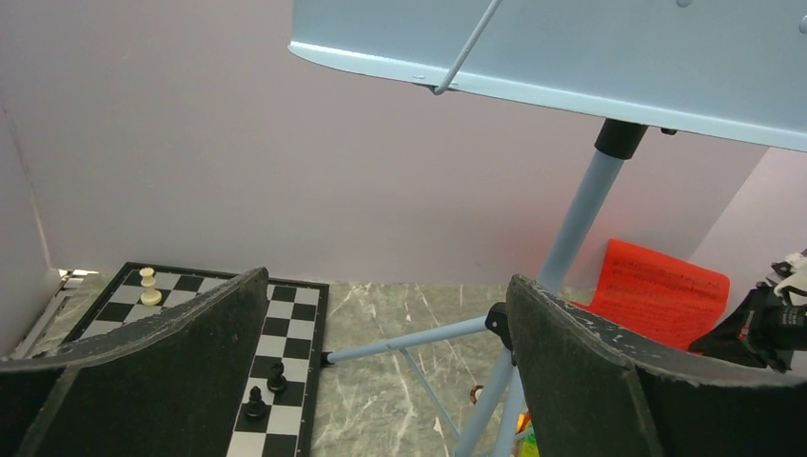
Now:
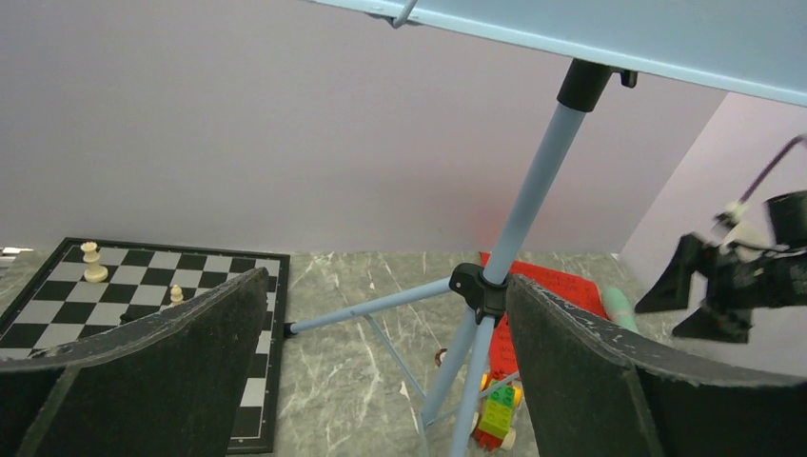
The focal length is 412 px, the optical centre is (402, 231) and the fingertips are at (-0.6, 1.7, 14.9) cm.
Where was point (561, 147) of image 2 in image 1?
[600, 189]
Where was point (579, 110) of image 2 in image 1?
[617, 158]
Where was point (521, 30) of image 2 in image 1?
[557, 89]
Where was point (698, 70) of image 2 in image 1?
[733, 123]
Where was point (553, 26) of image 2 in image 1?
[586, 85]
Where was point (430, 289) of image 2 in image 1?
[467, 327]
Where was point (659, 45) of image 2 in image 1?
[695, 99]
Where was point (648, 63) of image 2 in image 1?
[684, 117]
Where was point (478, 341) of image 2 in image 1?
[514, 380]
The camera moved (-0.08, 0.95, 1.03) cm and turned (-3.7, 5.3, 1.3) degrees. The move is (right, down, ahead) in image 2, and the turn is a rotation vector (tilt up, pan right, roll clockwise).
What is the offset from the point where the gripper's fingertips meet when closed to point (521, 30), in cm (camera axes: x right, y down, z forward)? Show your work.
In image 1: (557, 89)
Lens distortion: small
With the camera's turn undone = (557, 89) rotated by (3.7, -5.3, -1.3) degrees = (515, 60)
Disparity in y = 60 - 30 = 30 px
Pixels from centre = 60 - 231 = -171 px
Depth = (focal length × move down - pixels from centre × move ahead) / disparity = (412 × 0.95 - (-171) × 1.03) / 30 = (391.4 - (-176.13)) / 30 = 567.53 / 30 = 18.9 cm
Right of the camera = (x - centre x) × depth / focal length = (521 - 402) × 18.9 / 412 = 5.5 cm
Down from the camera = (y - centre y) × depth / focal length = (30 - 231) × 18.9 / 412 = -9.2 cm
Offset = (right, down, depth) - fingertips = (5.5, -9.2, 18.9) - (-0.6, 1.7, 14.9) = (6.1, -10.9, 4.0) cm
Between the fingers? no
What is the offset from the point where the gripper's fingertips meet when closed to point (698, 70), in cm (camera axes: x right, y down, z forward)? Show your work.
In image 1: (733, 123)
Lens distortion: small
With the camera's turn undone = (733, 123) rotated by (3.7, -5.3, -1.3) degrees = (677, 95)
Disparity in y = 95 - 70 = 25 px
Pixels from centre = 95 - 231 = -136 px
Depth = (focal length × move down - pixels from centre × move ahead) / disparity = (412 × 0.95 - (-136) × 1.03) / 25 = (391.4 - (-140.08)) / 25 = 531.48 / 25 = 21.3 cm
Right of the camera ≈ 15.6 cm
Down from the camera ≈ -8.4 cm
Offset = (right, down, depth) - fingertips = (15.6, -8.4, 21.3) - (-0.6, 1.7, 14.9) = (16.2, -10.1, 6.4) cm
Between the fingers? no
